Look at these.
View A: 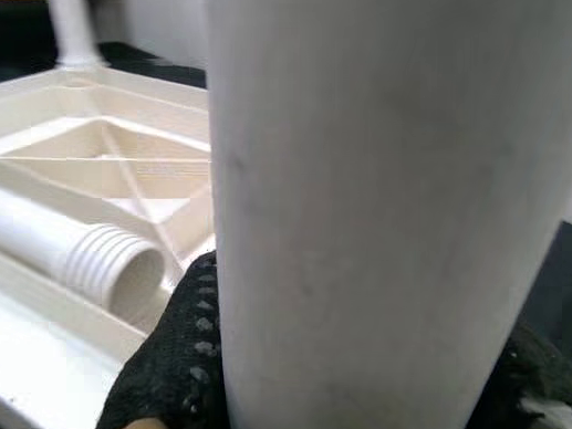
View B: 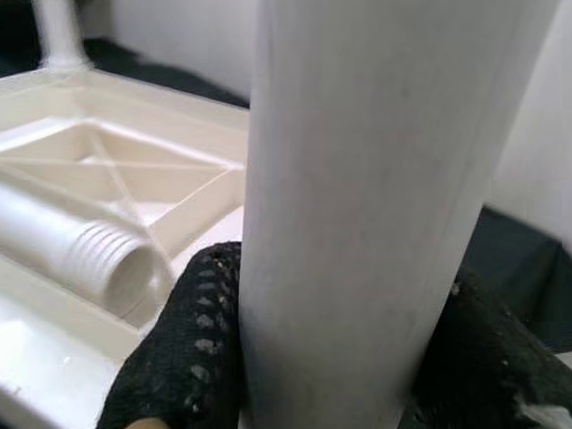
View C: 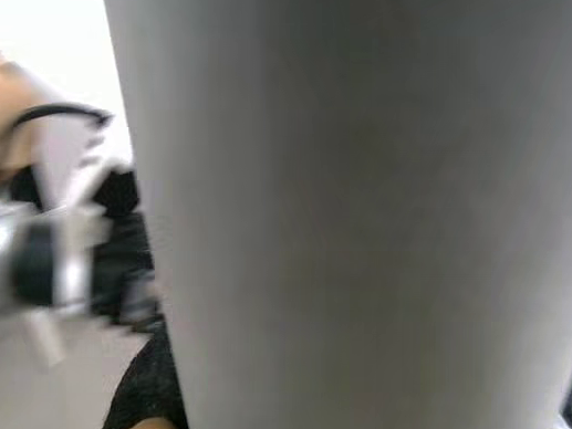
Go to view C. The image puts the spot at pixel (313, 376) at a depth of 5.5 centimetres.
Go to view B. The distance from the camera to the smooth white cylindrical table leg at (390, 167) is 5.2 centimetres.
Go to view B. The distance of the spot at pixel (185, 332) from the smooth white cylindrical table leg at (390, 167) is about 3.6 centimetres.
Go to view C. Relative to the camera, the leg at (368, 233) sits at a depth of 4.7 centimetres.
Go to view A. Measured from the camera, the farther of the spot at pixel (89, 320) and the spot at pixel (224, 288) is the spot at pixel (89, 320).
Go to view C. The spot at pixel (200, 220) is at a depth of 5.4 centimetres.
